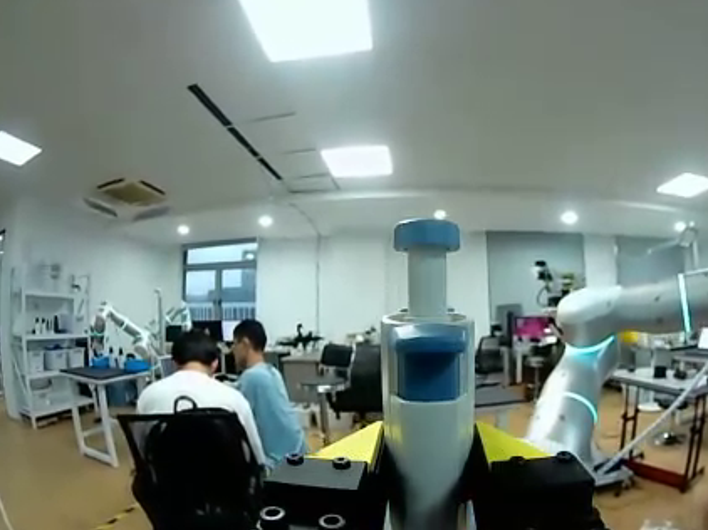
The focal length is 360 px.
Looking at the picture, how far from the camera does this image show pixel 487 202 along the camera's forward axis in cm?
398.6

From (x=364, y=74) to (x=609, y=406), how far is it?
441.3 cm

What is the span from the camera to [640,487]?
4.615ft

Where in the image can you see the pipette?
[426,378]

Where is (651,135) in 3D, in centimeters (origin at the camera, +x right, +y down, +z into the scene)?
(236.0, -116.7, 203.0)

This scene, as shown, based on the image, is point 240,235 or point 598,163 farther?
point 240,235

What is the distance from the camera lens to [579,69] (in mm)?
1609

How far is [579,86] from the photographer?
1773 mm

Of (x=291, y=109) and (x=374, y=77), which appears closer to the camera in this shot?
(x=374, y=77)

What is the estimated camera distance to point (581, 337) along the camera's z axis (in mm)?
515

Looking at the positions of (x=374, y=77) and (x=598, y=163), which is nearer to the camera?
(x=374, y=77)

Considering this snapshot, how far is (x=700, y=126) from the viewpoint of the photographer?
164.6 cm

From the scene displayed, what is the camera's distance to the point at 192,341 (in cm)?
129.0

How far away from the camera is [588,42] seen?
136.0 cm

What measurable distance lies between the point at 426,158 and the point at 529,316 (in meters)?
3.153

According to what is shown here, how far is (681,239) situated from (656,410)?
2.267 m

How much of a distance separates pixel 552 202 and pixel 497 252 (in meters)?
1.570

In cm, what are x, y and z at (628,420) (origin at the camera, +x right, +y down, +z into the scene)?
(193.1, 112.0, 181.9)
